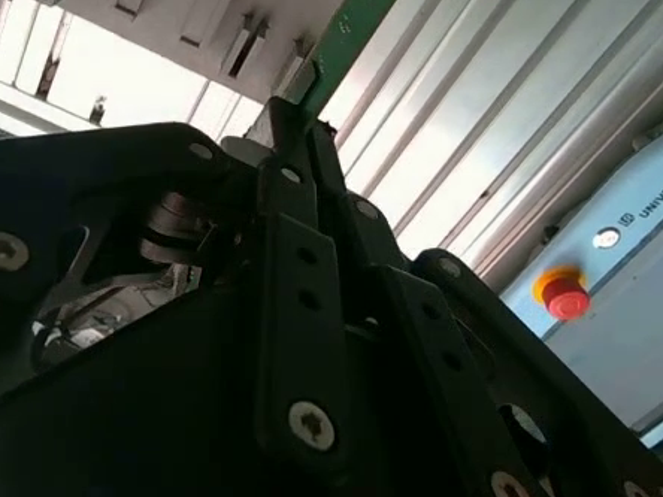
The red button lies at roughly 40.6 centimetres from the camera.
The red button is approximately 2.7 centimetres in width.
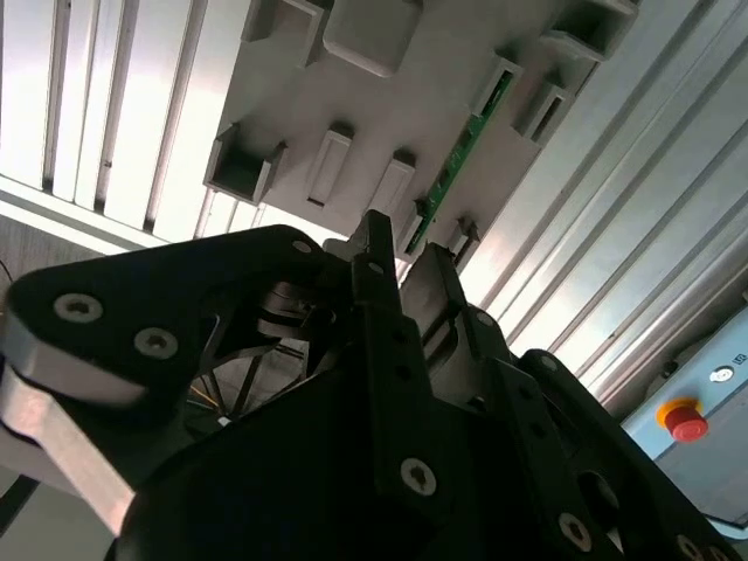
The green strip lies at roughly 29.5 centimetres from the camera.
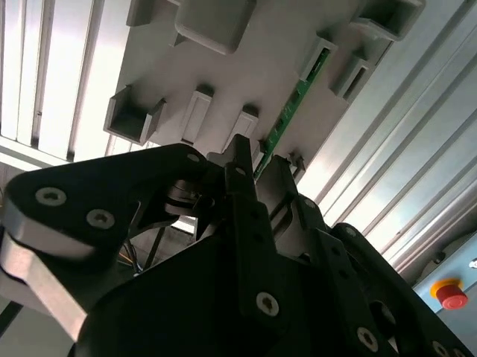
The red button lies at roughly 33.6 centimetres from the camera.
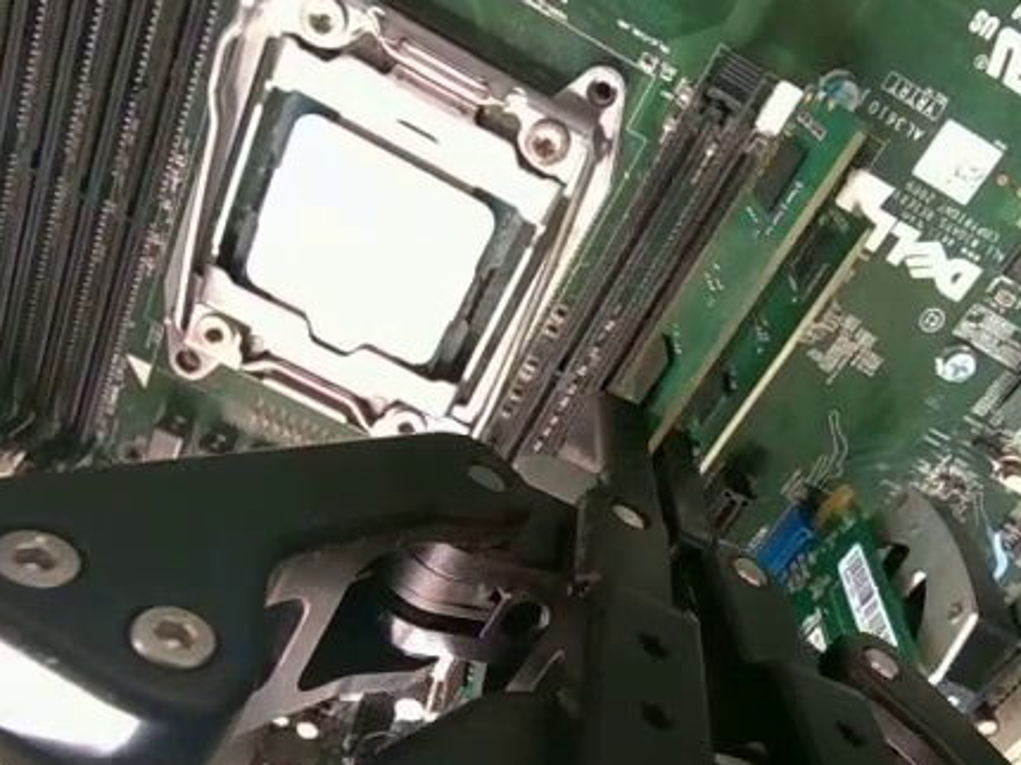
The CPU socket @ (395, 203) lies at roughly 18.6 centimetres from the camera.
